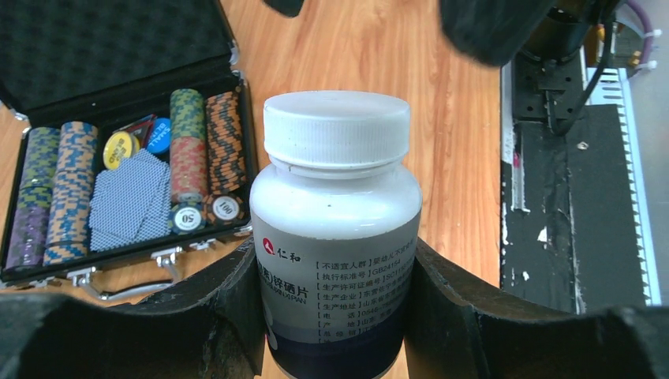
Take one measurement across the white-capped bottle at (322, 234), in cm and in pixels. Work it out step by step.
True span ≈ 4.4 cm
Endpoints: (253, 234), (416, 234)
Span in the image = 416 − 253 = 163 px
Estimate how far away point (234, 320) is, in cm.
8.2
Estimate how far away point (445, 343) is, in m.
0.080
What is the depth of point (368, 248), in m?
0.082
